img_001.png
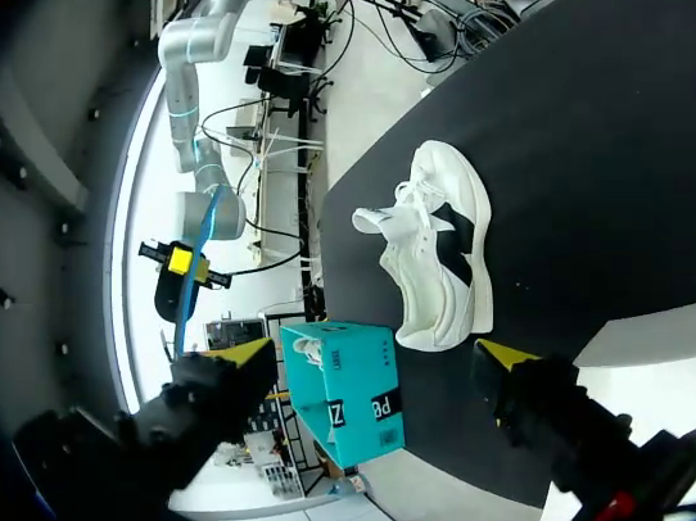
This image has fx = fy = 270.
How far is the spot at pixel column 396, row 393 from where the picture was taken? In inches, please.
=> 20.1 inches
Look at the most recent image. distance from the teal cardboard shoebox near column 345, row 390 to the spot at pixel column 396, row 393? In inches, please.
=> 4.6 inches
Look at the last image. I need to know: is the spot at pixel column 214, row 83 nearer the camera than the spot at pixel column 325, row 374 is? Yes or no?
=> no
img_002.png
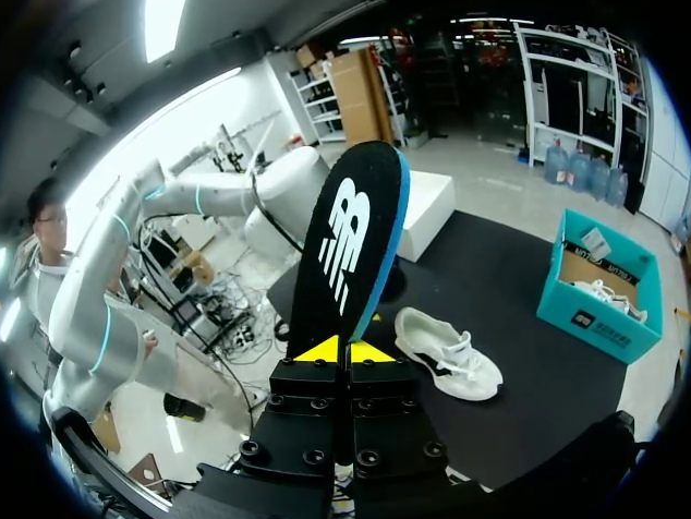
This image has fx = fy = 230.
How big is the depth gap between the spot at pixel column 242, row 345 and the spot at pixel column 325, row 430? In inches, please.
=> 63.2 inches
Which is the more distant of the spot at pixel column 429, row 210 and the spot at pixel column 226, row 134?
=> the spot at pixel column 226, row 134
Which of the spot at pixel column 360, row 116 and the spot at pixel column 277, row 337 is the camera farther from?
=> the spot at pixel column 360, row 116
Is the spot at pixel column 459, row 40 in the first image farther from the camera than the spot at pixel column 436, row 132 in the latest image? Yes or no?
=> no
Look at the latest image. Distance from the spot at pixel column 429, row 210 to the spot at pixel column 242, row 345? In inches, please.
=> 67.5 inches
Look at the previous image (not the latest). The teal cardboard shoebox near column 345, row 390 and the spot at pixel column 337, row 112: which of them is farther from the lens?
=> the spot at pixel column 337, row 112
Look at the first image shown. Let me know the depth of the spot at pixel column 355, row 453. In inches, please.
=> 17.5 inches
